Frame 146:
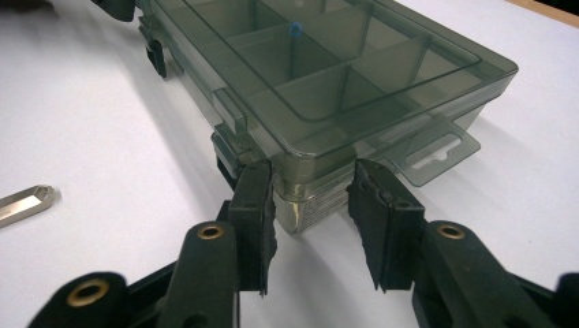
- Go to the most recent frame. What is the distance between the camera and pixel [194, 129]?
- 17.3 centimeters from the camera.
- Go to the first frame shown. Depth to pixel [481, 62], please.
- Approximately 14.2 centimeters.
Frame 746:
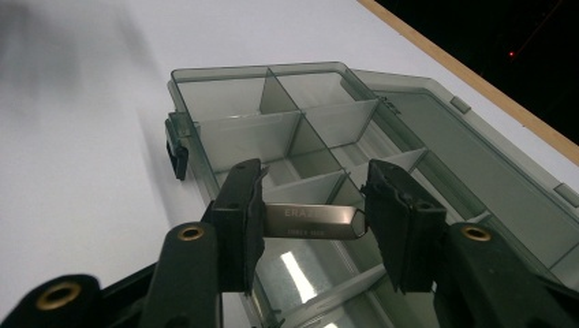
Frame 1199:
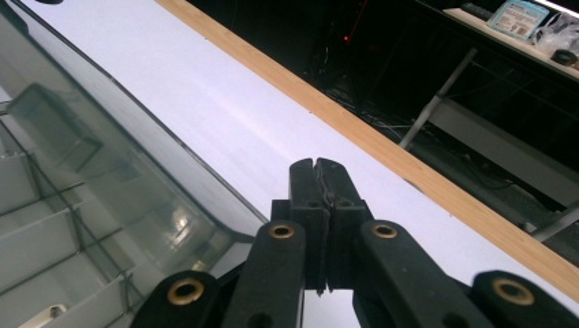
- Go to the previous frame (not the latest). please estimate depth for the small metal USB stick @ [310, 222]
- 8.8 centimeters, roughly.
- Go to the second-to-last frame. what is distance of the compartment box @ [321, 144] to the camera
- Estimated at 16.4 centimeters.
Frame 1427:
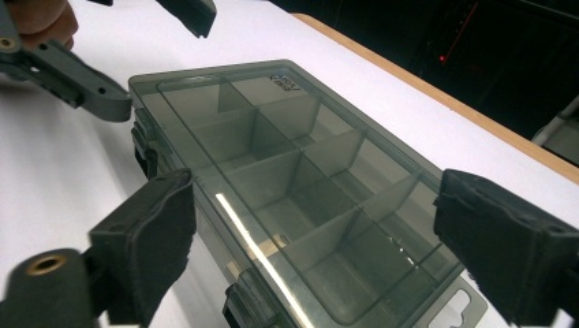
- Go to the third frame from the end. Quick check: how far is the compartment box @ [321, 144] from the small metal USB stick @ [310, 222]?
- Approximately 8.1 centimeters.
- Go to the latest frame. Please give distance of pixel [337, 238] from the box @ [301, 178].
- They're about 4.2 centimeters apart.
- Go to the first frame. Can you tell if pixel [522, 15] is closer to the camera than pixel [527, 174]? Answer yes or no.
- No
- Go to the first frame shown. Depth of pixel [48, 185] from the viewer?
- It's about 14.4 centimeters away.
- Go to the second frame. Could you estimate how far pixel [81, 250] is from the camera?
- Estimated at 13.7 centimeters.
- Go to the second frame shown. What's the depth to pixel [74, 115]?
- The camera is 19.1 centimeters from pixel [74, 115].
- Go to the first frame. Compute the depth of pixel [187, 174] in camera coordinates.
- I'd say 15.2 centimeters.
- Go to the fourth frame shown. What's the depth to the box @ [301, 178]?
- Roughly 18.1 centimeters from the viewpoint.
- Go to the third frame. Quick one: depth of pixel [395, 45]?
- 134.8 centimeters from the camera.
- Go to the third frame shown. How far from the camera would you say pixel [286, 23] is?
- Around 139.6 centimeters.
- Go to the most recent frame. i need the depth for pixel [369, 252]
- I'd say 15.2 centimeters.
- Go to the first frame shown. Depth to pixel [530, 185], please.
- Roughly 15.7 centimeters from the viewpoint.
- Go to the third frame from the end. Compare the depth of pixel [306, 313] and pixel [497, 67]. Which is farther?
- pixel [497, 67]
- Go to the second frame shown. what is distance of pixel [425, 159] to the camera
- I'd estimate 18.1 centimeters.
